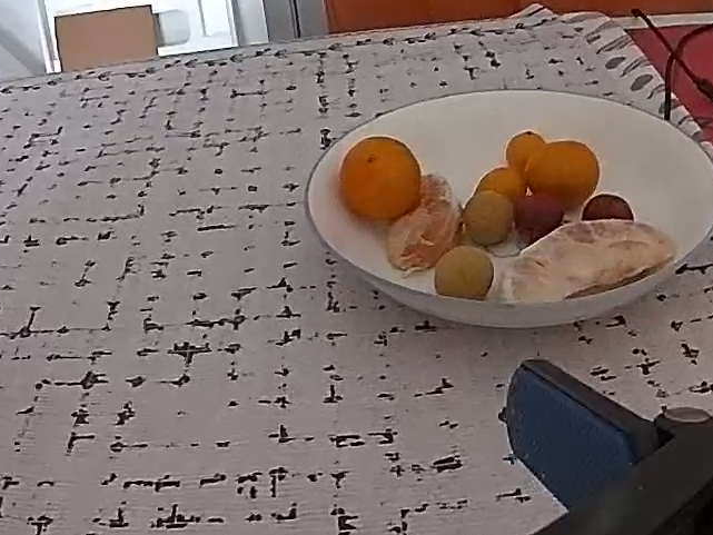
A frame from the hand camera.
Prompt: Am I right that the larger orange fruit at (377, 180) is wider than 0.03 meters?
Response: Yes

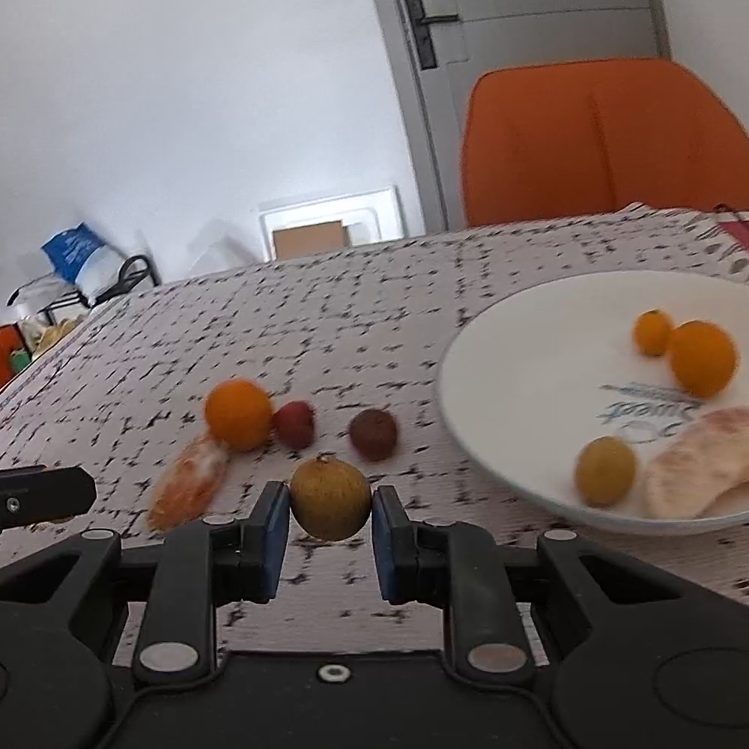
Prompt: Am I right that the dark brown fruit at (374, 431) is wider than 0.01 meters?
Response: Yes

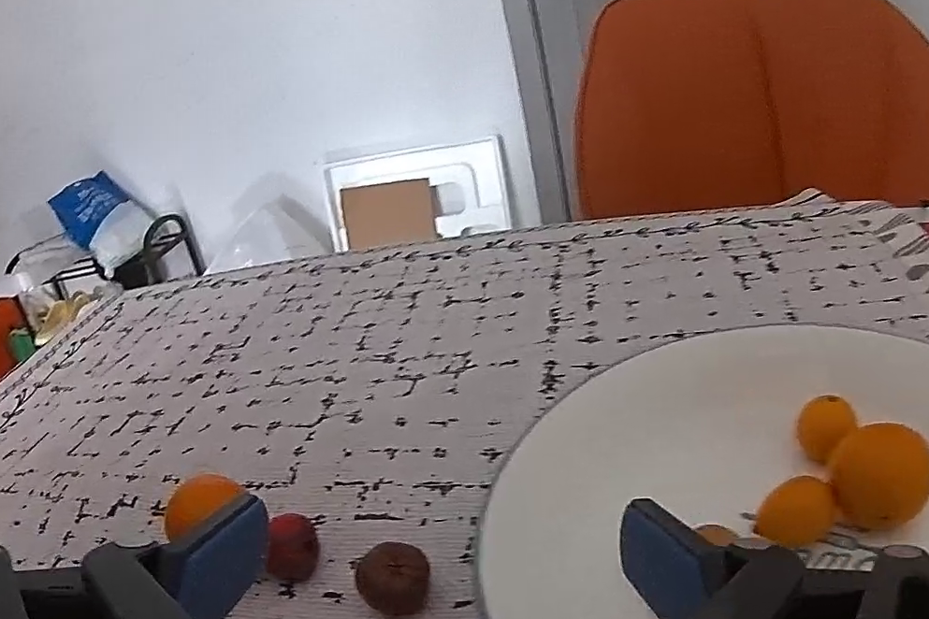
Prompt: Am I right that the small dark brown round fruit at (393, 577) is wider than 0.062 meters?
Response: No

